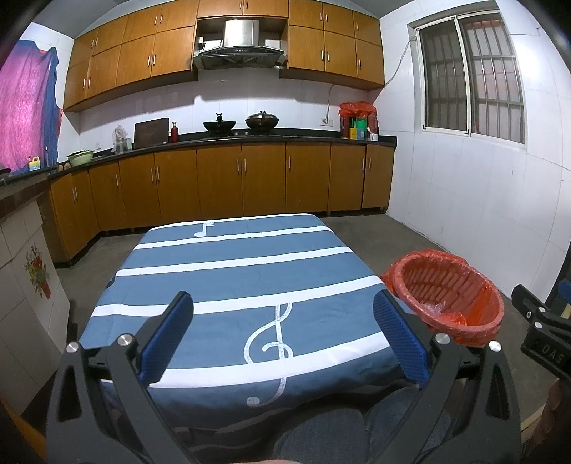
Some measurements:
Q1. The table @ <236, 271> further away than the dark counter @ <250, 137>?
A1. no

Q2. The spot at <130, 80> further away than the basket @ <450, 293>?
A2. yes

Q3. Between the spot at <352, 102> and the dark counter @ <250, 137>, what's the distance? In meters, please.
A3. 1.343

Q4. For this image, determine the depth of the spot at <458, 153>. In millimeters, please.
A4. 1196

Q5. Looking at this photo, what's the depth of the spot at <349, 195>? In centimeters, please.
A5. 203.4

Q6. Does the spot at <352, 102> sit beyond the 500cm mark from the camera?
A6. no

